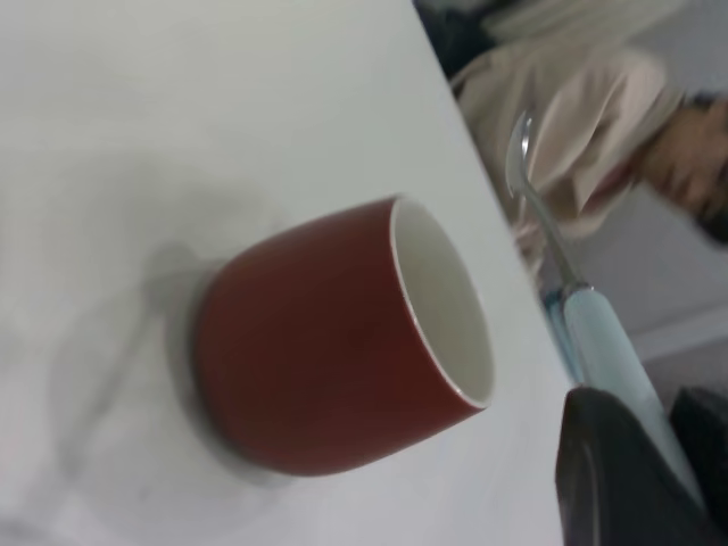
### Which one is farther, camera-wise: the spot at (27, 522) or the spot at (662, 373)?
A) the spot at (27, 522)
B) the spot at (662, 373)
B

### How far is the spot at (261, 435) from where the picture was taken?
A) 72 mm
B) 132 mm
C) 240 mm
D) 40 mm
C

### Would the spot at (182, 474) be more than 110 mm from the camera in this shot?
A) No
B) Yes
B

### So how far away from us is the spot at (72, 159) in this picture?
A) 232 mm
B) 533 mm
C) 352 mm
A

